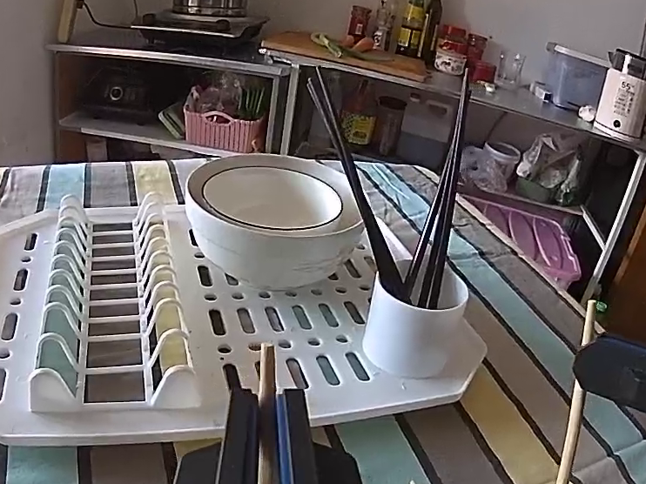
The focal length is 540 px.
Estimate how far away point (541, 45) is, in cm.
150.7
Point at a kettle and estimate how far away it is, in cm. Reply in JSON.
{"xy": [627, 95], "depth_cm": 113.6}
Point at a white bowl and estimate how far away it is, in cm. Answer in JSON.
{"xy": [265, 236], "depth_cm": 38.6}
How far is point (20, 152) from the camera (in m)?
1.47
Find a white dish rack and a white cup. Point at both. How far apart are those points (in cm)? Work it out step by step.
White dish rack: at (100, 326), depth ≈ 38.7 cm
White cup: at (409, 342), depth ≈ 35.6 cm
Offset in the image plane ≈ 22.3 cm
Depth offset = 38.7 - 35.6 = 3.1 cm
Straight-line distance = √(offset in the image plane² + depth offset²) = √(22.3² + 3.1²) = 22.5 cm
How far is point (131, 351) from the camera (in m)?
0.37
